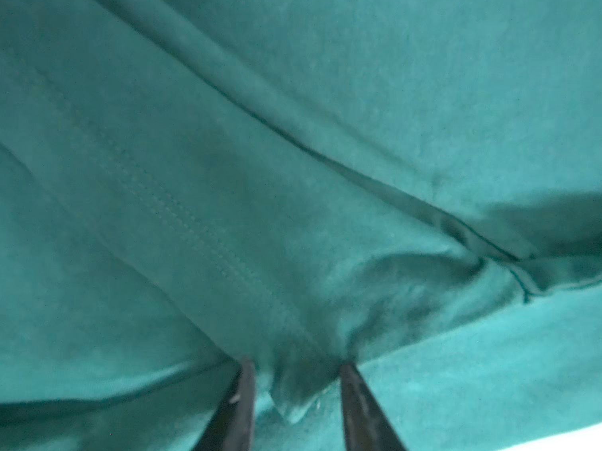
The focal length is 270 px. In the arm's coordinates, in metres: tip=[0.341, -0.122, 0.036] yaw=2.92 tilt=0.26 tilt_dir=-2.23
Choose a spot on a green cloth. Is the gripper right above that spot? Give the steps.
Green cloth: at (305, 180)
Spot straight below the gripper: (294, 355)
Gap right in the image ≈ 0.006 m
Gap up in the image ≈ 0.062 m
Image right, in the arm's axes = (cos(yaw), sin(yaw)) = (cos(2.92), sin(2.92)) = (-0.976, 0.220)
Image up, in the arm's axes = (-sin(yaw), cos(yaw)) = (-0.220, -0.976)
Move = gap right × image right + gap up × image up = 0.006 × (-0.976, 0.220) + 0.062 × (-0.220, -0.976) = (-0.019, -0.059) m
Target = tip + move = (0.341, -0.122) + (-0.019, -0.059) = (0.322, -0.181) m
Distance to move = √((-0.019)² + (-0.059)²) = 0.062 m
Lined up (within 0.02 m)? 0.062 ≥ 0.02, so no
